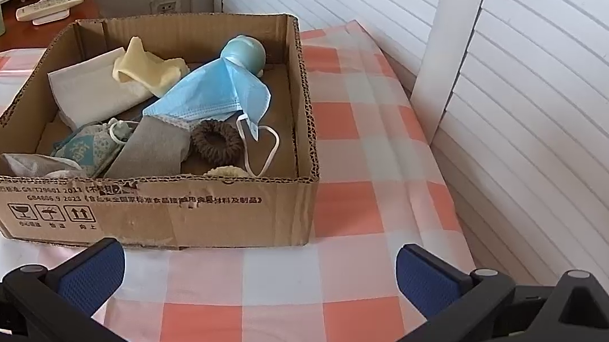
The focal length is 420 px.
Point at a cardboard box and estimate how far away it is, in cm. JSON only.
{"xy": [192, 209], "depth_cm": 27.7}
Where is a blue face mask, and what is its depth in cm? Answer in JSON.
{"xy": [220, 89], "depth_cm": 39.1}
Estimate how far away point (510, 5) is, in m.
0.317
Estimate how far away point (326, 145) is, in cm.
40.1
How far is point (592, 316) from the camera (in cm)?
6.4
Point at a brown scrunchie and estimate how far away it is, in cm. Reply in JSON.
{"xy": [217, 143], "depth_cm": 35.8}
